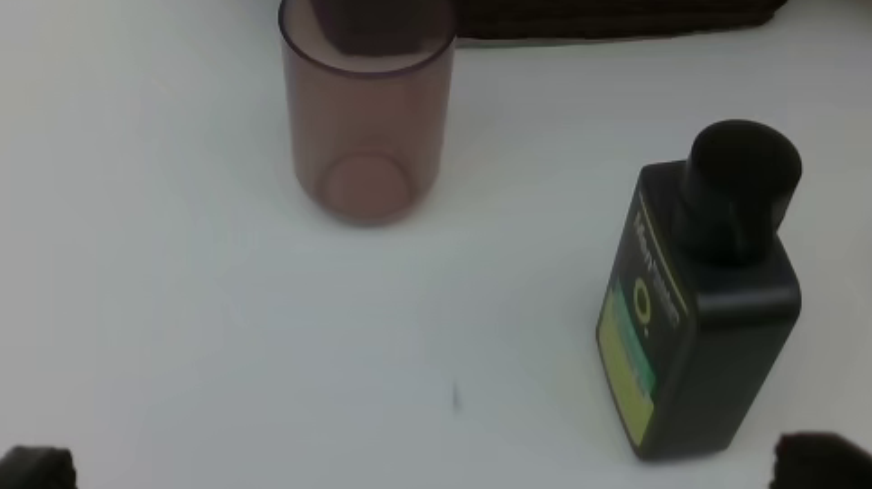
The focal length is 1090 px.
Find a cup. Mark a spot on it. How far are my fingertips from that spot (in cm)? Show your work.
Where the fingertips would meet: pixel (421, 475), depth ~ 12.4 cm
Cup: pixel (367, 89), depth ~ 40.2 cm
Forward = object depth - fingertip depth = 40.2 - 12.4 = 27.8 cm
Right of the fingertips ~ -1.2 cm
Down from the fingertips ~ -7.4 cm
Total distance = sqrt(forward**2 + right**2 + down**2) = sqrt(27.8**2 + (-1.2)**2 + (-7.4)**2) = 28.8 cm
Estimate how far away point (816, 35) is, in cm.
56.4
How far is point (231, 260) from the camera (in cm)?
45.9
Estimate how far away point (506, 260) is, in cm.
46.4
